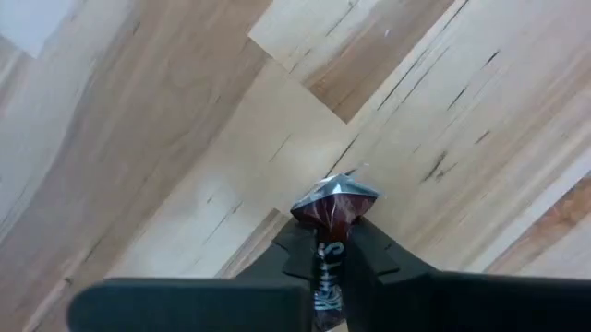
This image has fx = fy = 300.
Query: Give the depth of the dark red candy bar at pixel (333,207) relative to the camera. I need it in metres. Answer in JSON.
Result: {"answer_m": 0.10}
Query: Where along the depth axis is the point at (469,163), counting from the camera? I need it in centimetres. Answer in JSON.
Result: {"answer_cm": 11}
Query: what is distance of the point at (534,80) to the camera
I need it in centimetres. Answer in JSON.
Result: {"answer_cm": 11}
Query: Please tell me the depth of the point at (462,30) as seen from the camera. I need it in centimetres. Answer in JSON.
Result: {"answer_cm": 10}
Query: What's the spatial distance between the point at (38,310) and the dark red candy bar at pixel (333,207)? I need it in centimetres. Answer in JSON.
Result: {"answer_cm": 12}
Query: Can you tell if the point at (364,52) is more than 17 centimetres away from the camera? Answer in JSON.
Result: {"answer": false}
